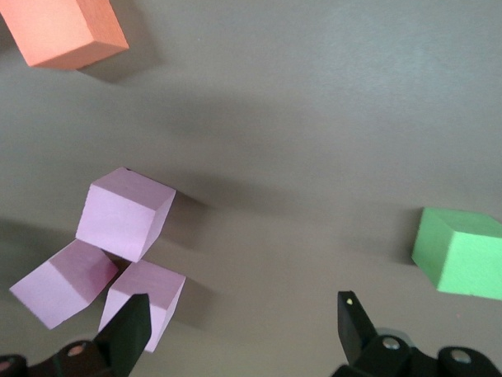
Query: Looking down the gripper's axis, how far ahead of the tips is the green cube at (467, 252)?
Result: 0.106 meters
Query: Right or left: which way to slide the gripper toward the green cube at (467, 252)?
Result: Right
